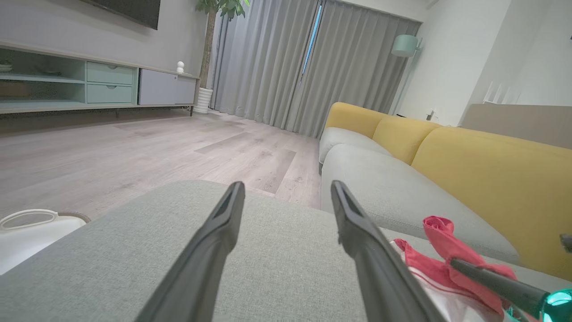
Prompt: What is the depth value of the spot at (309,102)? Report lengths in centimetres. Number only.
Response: 359.0

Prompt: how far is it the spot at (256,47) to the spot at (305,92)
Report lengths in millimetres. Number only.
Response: 1061

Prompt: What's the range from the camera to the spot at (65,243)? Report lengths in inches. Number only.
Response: 9.7

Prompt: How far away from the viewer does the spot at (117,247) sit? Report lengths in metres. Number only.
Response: 0.251

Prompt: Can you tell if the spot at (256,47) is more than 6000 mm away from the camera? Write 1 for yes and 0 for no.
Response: 0

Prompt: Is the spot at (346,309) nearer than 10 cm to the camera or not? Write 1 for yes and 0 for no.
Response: 0

